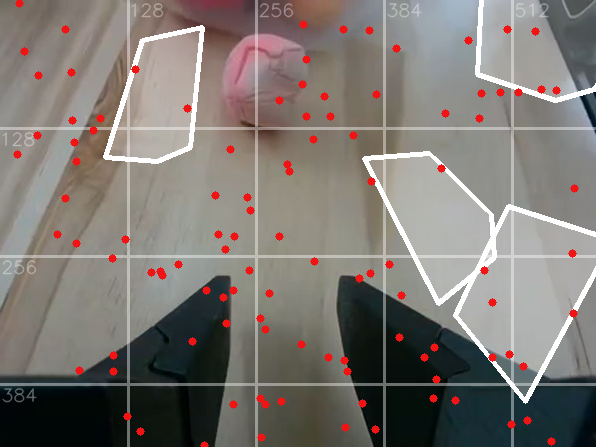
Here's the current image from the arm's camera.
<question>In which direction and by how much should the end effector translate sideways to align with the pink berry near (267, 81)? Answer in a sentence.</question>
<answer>The lateral offset of the pink berry near (267, 81) from the gripper fingertips is 6 mm left.</answer>
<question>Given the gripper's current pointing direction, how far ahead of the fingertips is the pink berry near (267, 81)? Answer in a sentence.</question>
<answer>The axial distance from the jaws to the pink berry near (267, 81) is 46 mm.</answer>
